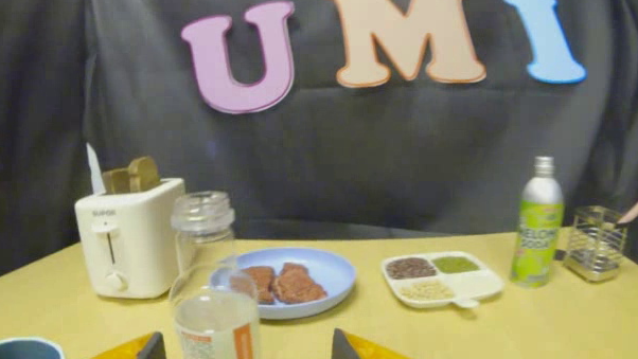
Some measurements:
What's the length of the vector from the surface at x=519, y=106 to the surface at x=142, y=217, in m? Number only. 0.824
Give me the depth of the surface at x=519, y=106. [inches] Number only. 28.3
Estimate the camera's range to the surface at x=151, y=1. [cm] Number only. 84.9
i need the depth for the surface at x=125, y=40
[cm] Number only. 87.2
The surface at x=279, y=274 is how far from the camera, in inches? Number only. 18.7
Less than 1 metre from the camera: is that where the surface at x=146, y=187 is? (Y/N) Y
